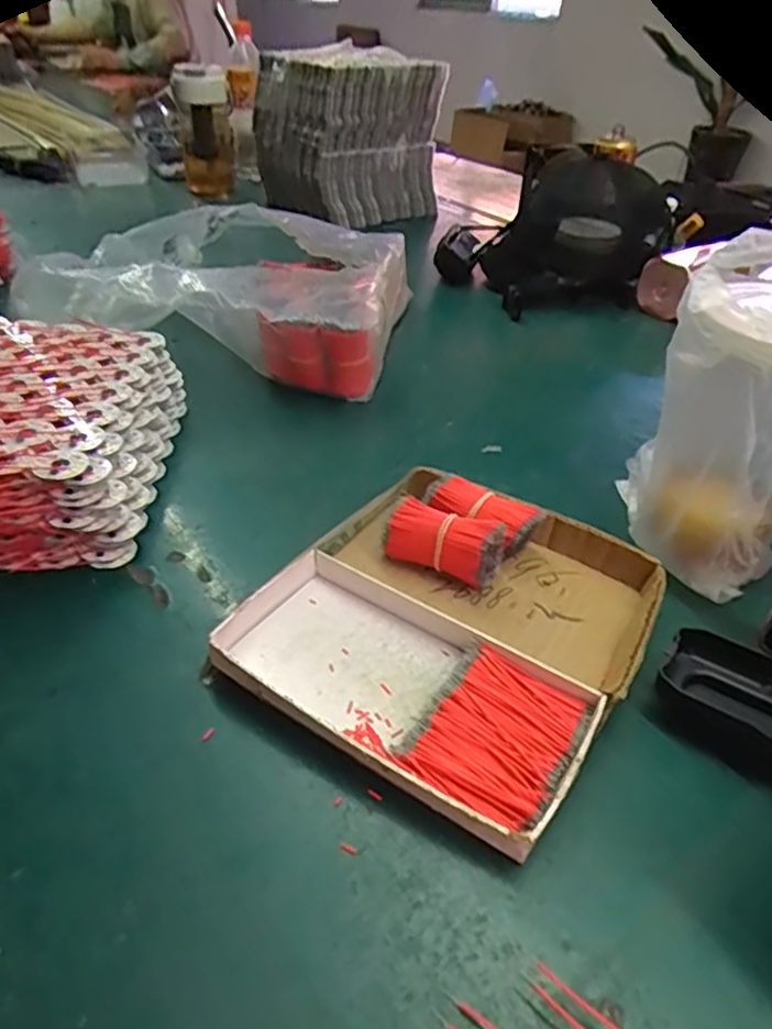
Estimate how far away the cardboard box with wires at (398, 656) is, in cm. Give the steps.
Endpoints: (249, 594), (567, 796)
Real size ~ 21.4 cm
Apparent size = sqrt((567 - 249)**2 + (796 - 594)**2) = 377 px
Focal length ~ 670 px
Distance from the camera = focal length * real size / apparent size = 670 * 21.4 / 377 = 38.0 cm
